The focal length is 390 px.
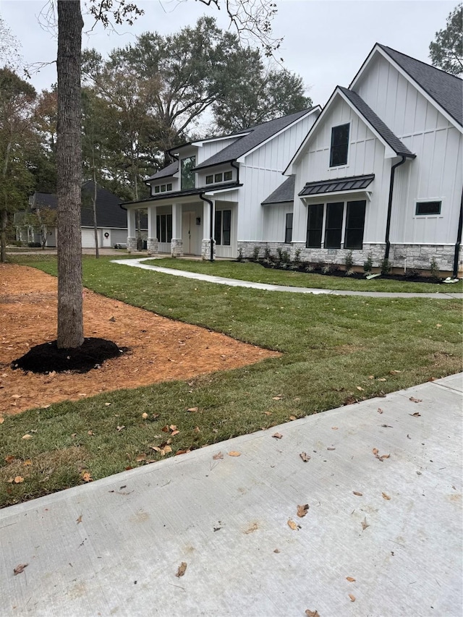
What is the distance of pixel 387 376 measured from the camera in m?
4.25

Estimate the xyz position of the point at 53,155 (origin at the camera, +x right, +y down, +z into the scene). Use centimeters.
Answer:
(-1639, -1403, 3619)

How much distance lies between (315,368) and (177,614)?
3.18 m

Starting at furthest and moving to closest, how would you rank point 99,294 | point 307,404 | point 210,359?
point 99,294 > point 210,359 > point 307,404

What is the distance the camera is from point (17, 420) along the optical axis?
3191mm

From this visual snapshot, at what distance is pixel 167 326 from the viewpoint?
6.58 m

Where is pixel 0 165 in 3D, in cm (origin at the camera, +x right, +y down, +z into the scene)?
(-1022, -633, 1741)

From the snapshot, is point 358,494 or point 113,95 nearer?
point 358,494

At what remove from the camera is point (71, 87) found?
14.1 feet

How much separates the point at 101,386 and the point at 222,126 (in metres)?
36.8

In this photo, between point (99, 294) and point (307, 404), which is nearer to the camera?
point (307, 404)

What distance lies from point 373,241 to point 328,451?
12440 millimetres

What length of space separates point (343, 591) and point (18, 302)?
8.84 meters

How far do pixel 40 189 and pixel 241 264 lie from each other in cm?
3080

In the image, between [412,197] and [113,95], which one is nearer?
[412,197]

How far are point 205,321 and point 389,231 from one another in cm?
937

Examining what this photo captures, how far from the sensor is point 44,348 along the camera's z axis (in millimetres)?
4746

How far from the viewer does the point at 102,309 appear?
315 inches

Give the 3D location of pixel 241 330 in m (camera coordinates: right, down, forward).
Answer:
(0.15, 0.34, 6.19)

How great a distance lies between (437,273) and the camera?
12344mm

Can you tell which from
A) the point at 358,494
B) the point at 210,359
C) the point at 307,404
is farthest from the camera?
the point at 210,359

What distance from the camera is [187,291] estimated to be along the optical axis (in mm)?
9977

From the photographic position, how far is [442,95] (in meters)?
12.9
